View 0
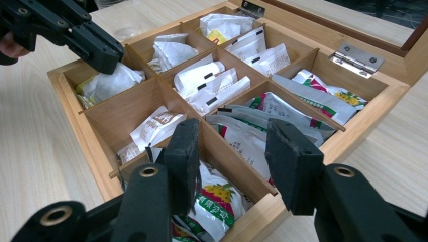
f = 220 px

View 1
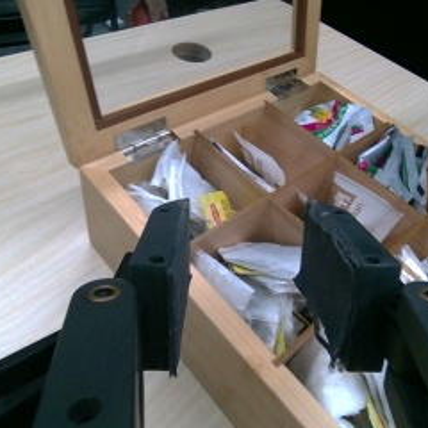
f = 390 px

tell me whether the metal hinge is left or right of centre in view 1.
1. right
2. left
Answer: 2
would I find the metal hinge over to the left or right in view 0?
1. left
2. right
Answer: 2
